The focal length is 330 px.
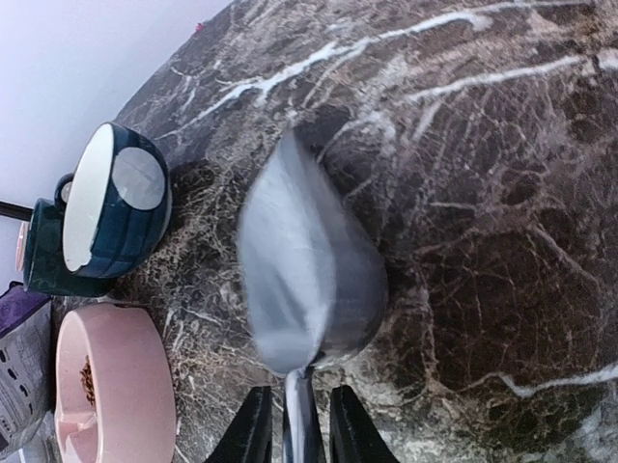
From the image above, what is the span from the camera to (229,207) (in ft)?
0.631

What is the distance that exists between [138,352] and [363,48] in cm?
23.3

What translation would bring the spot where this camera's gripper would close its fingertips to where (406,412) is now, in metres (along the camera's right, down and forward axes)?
(0.040, 0.017, 0.015)

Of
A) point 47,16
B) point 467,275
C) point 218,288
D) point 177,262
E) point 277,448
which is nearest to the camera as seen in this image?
point 467,275

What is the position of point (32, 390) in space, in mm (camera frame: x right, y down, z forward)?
(-372, 219, 318)

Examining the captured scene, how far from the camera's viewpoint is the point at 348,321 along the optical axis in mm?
92

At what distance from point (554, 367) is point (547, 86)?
0.340 feet

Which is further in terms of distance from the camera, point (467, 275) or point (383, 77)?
point (383, 77)

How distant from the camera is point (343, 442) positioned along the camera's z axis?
69 millimetres

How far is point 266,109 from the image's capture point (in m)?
0.191

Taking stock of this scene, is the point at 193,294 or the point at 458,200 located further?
the point at 193,294

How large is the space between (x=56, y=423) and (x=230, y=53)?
0.397 m

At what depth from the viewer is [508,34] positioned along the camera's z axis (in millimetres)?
107

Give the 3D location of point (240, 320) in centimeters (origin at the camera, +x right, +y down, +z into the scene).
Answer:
(-3.1, 4.7, 17.0)

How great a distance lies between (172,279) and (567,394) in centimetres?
22.8

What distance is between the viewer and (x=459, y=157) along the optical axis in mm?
116

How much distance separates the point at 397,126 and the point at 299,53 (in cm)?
9.1

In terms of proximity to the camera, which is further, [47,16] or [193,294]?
[47,16]

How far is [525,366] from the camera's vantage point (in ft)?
0.286

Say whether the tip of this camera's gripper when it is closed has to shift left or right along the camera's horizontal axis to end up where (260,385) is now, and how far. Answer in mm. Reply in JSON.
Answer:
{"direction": "left", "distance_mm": 20}

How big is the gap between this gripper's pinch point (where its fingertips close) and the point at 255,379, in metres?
0.071

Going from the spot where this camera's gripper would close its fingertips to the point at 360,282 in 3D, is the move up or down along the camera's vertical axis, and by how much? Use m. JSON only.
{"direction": "up", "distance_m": 0.037}

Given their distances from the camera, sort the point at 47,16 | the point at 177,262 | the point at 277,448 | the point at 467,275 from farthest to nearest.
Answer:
the point at 47,16, the point at 177,262, the point at 277,448, the point at 467,275

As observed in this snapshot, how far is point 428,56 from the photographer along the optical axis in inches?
5.15

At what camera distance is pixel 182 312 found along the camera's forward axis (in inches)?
8.01

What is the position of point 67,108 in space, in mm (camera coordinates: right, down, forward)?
(-353, -188, 392)

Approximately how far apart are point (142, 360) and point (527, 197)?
0.232 m
